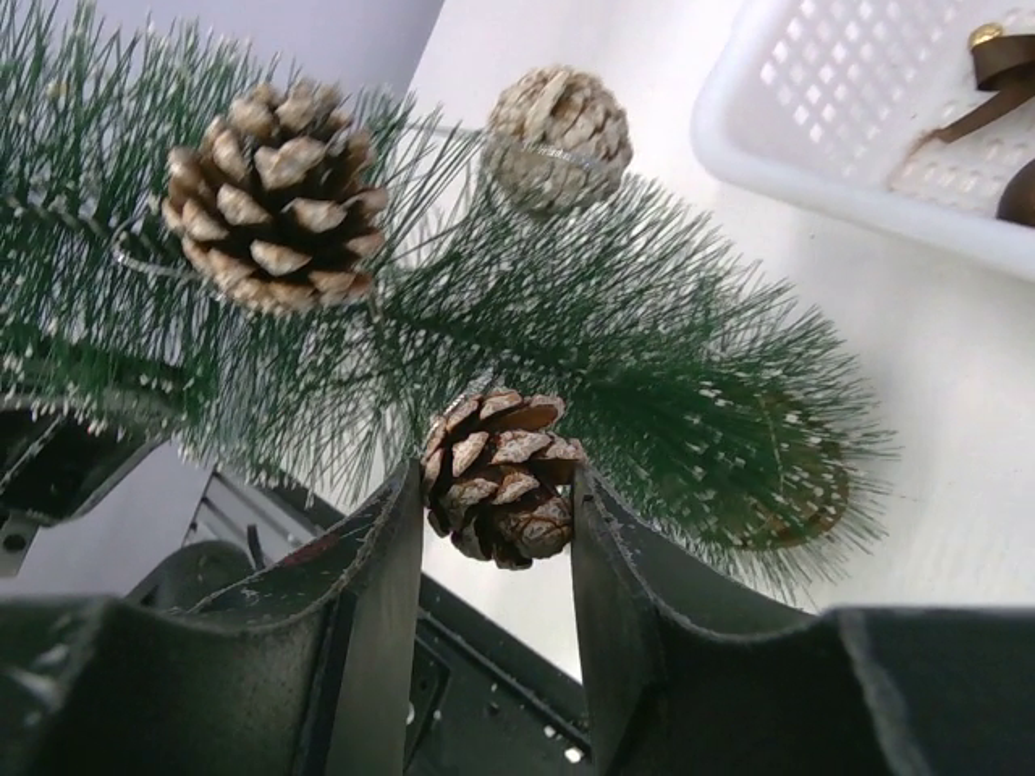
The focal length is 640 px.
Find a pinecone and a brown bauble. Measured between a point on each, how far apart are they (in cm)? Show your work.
Pinecone: at (497, 469), depth ~ 13.9 cm
Brown bauble: at (1014, 209), depth ~ 23.3 cm
Gap in the image plane ~ 20.8 cm
Depth gap = 23.3 - 13.9 = 9.4 cm
Total distance = sqrt(gap in the image plane**2 + depth gap**2) = sqrt(20.8**2 + 9.4**2) = 22.8 cm
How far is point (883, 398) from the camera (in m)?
0.284
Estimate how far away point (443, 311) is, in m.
0.182
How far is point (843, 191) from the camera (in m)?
0.213
